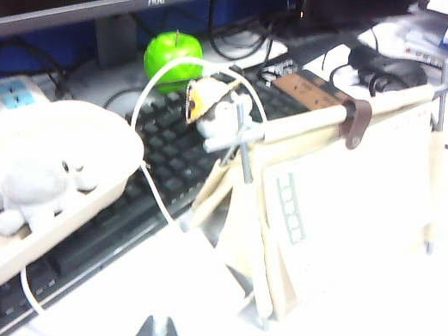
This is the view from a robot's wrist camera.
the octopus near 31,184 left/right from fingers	11.6 cm to the left
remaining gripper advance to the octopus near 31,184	18.1 cm
